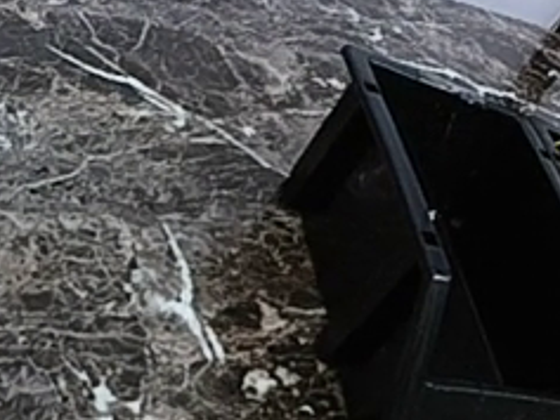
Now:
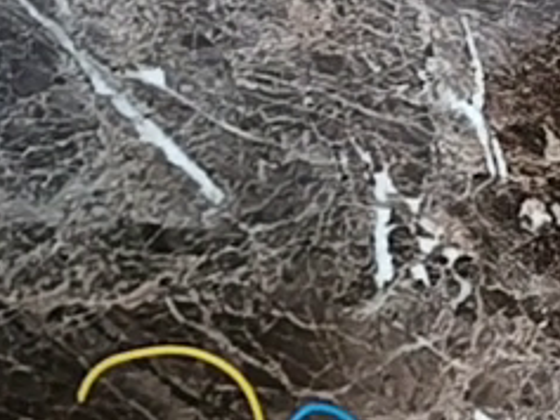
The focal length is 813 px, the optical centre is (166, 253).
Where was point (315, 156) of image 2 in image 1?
[35, 387]
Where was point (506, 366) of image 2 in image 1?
out of view
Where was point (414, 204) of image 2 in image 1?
[135, 405]
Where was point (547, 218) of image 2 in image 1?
[272, 383]
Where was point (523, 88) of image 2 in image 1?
[231, 272]
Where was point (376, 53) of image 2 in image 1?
[82, 279]
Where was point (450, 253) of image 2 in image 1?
out of view
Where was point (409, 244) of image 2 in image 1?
out of view
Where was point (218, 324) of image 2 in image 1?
out of view
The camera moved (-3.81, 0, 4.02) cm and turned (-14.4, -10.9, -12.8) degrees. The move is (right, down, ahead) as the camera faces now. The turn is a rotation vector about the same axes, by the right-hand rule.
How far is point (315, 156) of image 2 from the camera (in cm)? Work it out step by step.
In image 1: (35, 387)
Lens distortion: small
With the camera's turn undone = (35, 387) rotated by (14.4, 10.9, 12.8) degrees = (187, 167)
Parallax in x = 187 - 315 = -128 px
Pixels from centre = 187 - 166 = 21 px
Depth = (focal length * move right - pixels from centre * move ahead) / parallax = (813 * (-3.81) - 21 * 4.02) / (-128) = (-3097.53 - 84.42) / (-128) = -3181.95 / (-128) = 24.9 cm
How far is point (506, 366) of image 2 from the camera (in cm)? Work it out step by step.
In image 1: out of view, so can't triangulate
Depth ~ 23.8 cm
